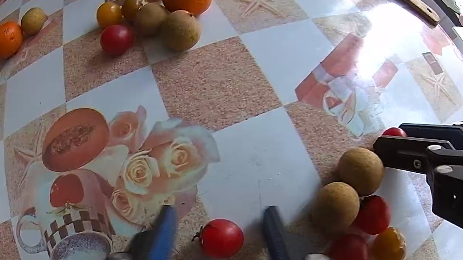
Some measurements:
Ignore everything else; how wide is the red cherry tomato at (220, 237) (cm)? 2.0
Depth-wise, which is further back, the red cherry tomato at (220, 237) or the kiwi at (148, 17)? kiwi
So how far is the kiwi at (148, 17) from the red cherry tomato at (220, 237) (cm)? 14.3
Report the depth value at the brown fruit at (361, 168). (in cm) 11.4
